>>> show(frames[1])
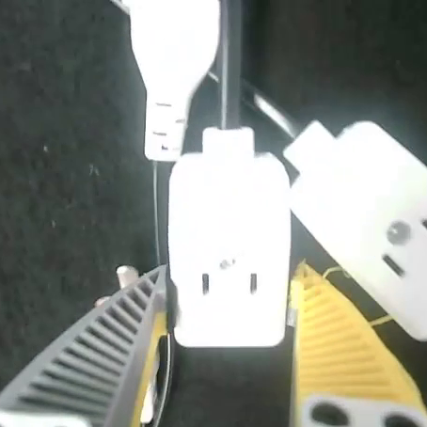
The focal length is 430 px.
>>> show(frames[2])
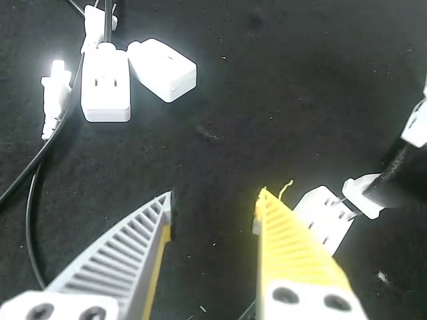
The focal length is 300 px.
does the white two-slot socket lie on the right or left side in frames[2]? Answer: Left
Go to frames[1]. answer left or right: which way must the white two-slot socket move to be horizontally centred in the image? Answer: Left
